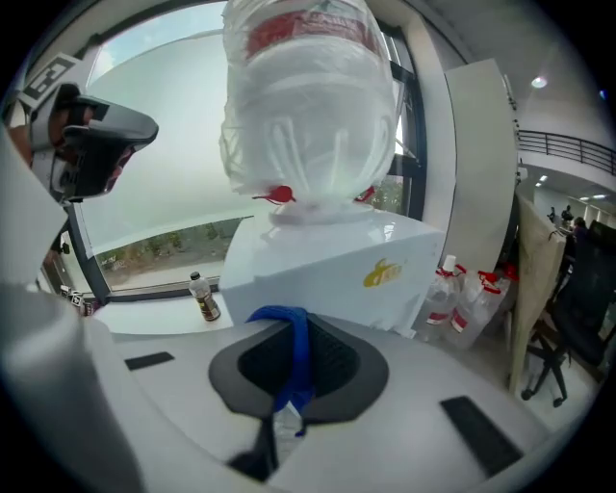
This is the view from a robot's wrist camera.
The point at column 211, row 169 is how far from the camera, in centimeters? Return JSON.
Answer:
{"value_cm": 60.6}
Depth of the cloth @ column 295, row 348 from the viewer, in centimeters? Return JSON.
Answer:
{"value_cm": 9.0}
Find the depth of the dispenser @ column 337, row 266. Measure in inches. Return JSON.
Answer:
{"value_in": 4.5}
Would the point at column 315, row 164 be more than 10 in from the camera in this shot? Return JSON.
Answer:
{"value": false}
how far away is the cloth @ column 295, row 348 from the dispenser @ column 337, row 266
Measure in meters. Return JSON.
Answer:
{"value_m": 0.069}
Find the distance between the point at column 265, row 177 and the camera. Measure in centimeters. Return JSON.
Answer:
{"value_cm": 14.4}
